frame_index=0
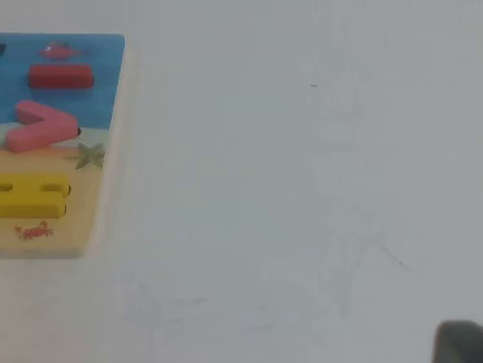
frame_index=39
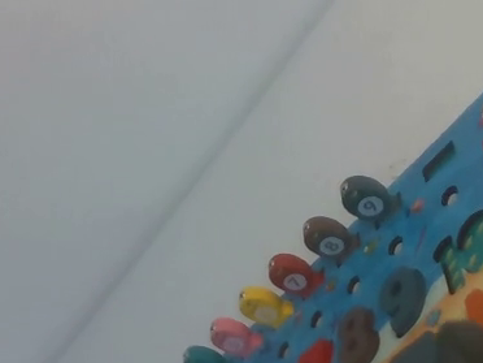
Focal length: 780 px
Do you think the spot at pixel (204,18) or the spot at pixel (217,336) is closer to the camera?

spot at pixel (217,336)

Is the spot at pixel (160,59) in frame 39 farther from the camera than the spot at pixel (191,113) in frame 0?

Yes.

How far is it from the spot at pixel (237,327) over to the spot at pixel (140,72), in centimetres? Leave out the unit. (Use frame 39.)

31.1

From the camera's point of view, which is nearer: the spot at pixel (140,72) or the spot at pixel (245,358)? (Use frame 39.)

spot at pixel (245,358)

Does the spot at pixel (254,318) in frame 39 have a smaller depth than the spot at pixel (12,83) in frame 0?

No.

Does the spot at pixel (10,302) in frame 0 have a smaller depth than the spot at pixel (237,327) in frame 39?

Yes.

